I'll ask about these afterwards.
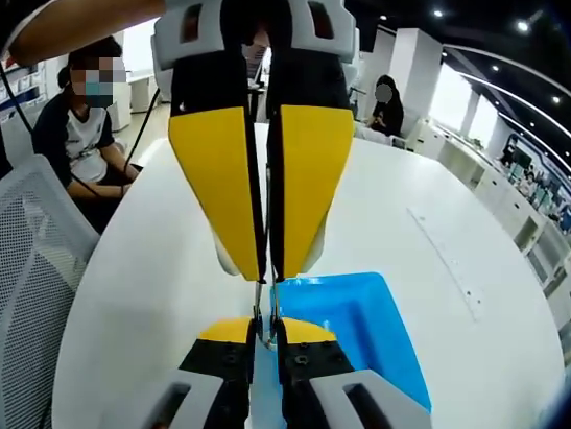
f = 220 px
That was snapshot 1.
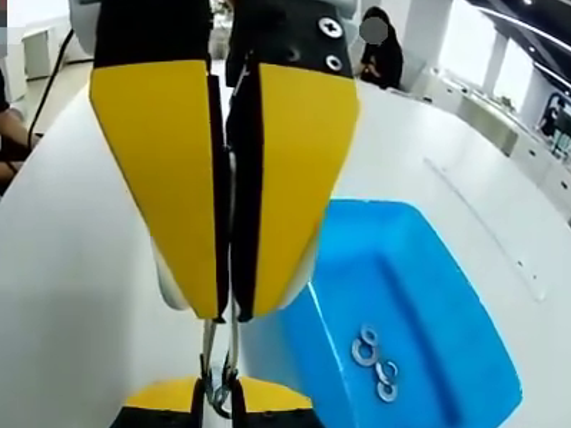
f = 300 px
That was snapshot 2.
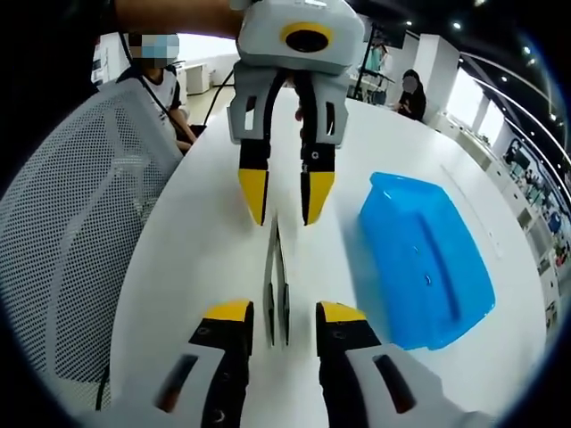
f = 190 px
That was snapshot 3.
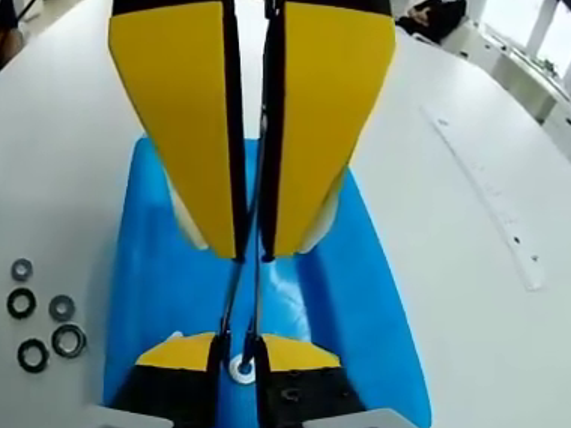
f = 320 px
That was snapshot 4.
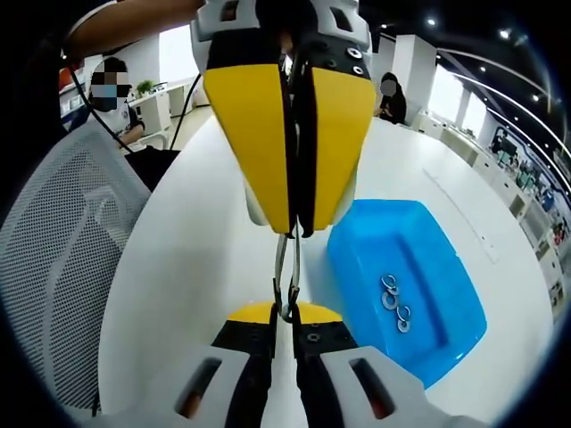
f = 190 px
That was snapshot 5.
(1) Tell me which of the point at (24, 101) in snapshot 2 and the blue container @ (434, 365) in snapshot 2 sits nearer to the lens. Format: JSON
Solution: {"result": "blue container @ (434, 365) in snapshot 2"}
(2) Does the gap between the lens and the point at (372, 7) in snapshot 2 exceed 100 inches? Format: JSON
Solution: {"result": false}
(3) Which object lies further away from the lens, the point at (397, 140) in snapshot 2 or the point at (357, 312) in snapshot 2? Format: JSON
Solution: {"result": "point at (397, 140) in snapshot 2"}
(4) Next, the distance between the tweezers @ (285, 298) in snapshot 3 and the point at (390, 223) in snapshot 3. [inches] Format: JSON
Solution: {"result_in": 4.1}
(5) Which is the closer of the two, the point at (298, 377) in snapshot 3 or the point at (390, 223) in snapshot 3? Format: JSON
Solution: {"result": "point at (298, 377) in snapshot 3"}
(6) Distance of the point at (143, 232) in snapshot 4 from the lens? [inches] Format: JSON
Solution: {"result_in": 6.6}
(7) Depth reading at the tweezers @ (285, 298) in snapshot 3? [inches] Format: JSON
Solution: {"result_in": 5.3}
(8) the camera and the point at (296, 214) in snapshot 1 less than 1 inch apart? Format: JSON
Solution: {"result": false}
